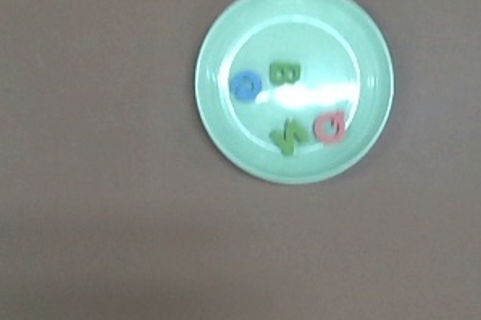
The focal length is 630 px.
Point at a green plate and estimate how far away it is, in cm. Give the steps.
Position in the image: (292, 71)
Opposite edges: (196, 83), (393, 83)
Apparent span = 393 - 196 = 197 px
Real span ≈ 19.7 cm
Distance = focal length × real span / apparent span = 630 × 19.7 / 197 = 63.0 cm
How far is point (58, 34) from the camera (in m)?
0.64
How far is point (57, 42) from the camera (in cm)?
64.2
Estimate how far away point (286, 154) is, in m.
0.64
